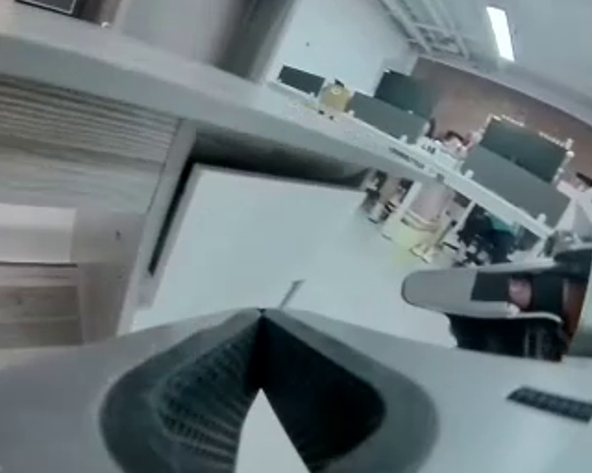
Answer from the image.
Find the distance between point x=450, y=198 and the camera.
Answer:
214.7 cm
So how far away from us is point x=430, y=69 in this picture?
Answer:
410.5 cm
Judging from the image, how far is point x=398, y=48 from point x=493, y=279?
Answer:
529.6 cm
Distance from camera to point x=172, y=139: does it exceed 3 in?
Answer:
yes
